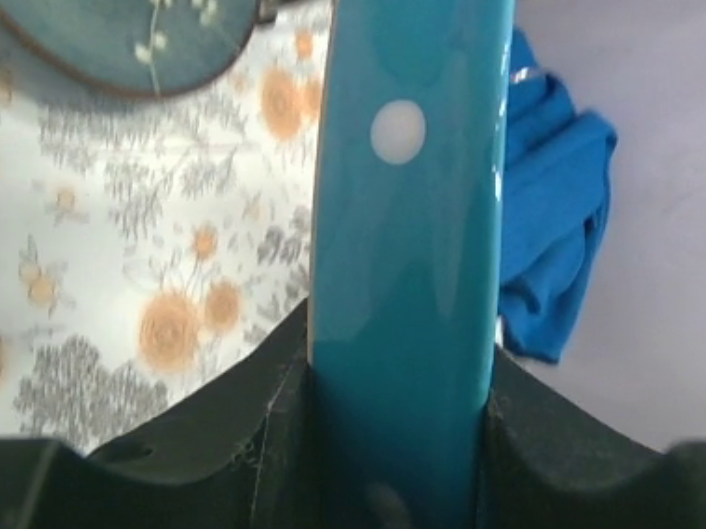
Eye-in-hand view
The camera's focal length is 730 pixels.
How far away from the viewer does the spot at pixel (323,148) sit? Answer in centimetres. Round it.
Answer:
10 centimetres.
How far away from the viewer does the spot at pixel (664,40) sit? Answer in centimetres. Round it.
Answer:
71 centimetres.
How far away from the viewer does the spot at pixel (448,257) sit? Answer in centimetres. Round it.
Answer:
9 centimetres.
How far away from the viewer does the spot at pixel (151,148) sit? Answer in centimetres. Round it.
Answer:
38 centimetres.
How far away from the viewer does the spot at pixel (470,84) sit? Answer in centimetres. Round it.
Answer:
9 centimetres.
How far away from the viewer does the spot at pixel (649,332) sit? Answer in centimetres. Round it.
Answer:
77 centimetres.
